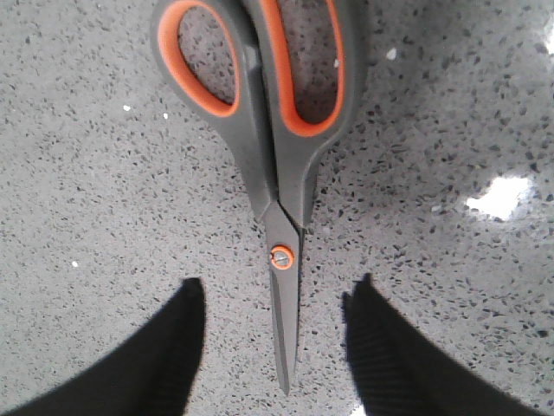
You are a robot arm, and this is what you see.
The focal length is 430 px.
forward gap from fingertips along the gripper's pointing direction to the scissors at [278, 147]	6 centimetres
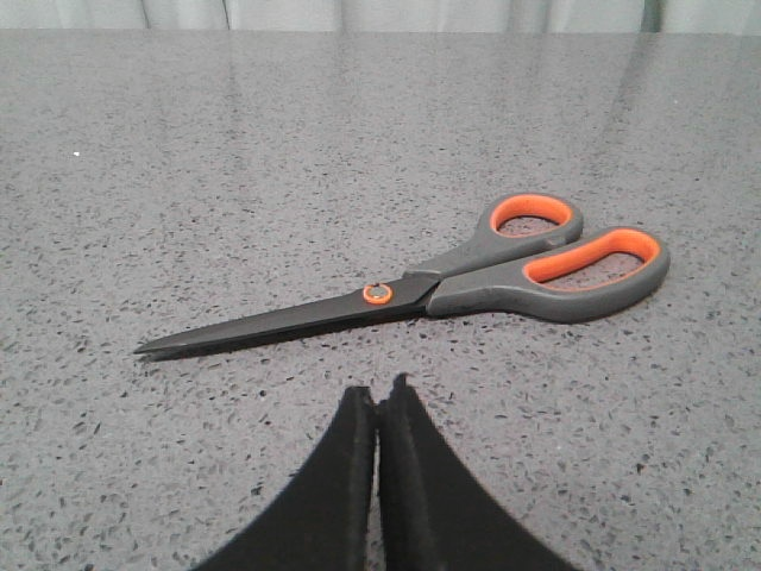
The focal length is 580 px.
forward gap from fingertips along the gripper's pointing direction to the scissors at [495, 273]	10 centimetres
